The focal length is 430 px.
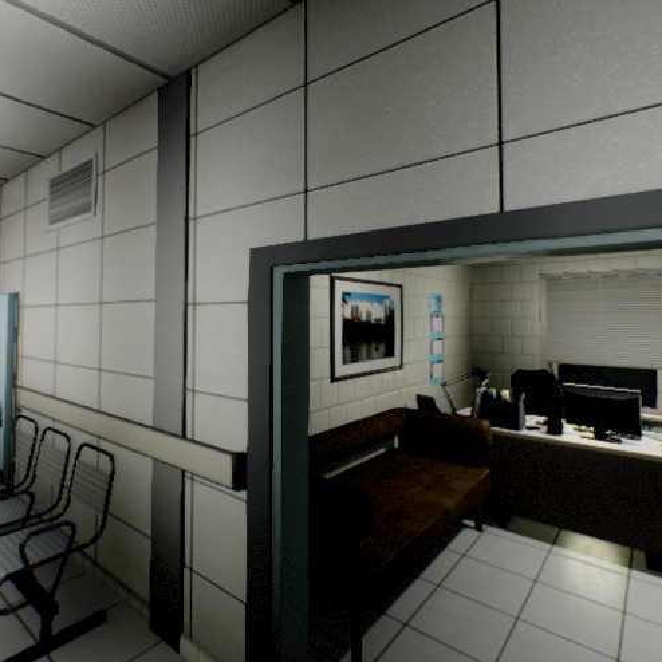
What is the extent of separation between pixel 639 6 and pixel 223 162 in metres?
1.75

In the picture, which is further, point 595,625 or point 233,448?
point 595,625

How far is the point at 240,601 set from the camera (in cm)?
218

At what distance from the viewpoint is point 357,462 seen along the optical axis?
401 centimetres

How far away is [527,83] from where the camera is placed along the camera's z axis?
4.44 ft

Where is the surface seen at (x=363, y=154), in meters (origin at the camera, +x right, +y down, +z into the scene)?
(0.13, -0.72, 1.70)

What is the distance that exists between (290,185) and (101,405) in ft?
7.22

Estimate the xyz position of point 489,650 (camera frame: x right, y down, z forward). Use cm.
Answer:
(87, 177, 262)

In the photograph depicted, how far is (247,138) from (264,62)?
371 mm

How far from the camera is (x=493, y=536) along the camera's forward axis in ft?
12.8

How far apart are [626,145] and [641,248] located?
306mm

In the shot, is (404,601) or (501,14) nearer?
(501,14)

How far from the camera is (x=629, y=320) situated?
17.8 feet

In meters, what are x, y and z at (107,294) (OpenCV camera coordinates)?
(-1.62, -0.27, 2.96)

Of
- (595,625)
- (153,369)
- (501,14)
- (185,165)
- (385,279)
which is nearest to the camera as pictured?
(501,14)

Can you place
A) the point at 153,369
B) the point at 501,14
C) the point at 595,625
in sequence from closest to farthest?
the point at 501,14
the point at 153,369
the point at 595,625

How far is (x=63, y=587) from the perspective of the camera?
9.61 feet

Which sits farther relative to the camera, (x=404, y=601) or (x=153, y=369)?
(x=404, y=601)

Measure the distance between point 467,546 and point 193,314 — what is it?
9.69 feet

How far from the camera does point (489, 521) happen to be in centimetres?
418

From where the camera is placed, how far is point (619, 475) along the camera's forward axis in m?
3.58

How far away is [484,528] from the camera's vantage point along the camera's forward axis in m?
4.05

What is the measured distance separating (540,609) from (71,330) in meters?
3.87
